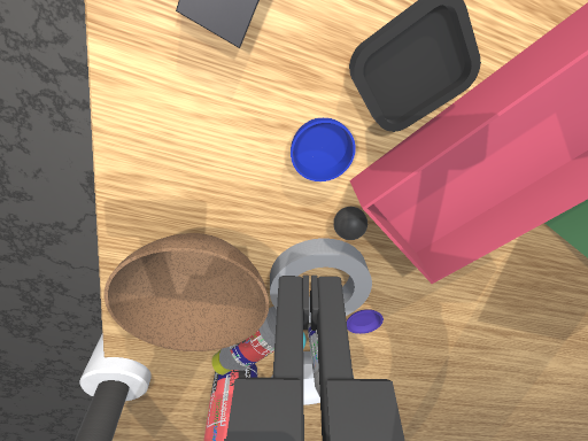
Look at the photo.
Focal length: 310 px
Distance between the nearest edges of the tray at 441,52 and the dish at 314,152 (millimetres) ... 21
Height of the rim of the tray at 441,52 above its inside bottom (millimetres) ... 10
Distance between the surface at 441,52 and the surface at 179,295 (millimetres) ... 332
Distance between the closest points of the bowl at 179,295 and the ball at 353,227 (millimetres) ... 84
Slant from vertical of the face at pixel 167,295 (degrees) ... 37
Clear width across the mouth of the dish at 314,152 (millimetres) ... 50
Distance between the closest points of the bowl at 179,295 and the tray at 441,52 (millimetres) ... 157
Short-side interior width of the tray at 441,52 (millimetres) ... 58
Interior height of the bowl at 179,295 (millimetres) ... 64
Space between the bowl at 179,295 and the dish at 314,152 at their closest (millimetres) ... 87
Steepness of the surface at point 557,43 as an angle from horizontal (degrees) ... 90
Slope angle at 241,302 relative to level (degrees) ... 58
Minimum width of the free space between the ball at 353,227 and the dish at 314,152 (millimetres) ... 37
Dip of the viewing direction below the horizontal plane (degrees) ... 54
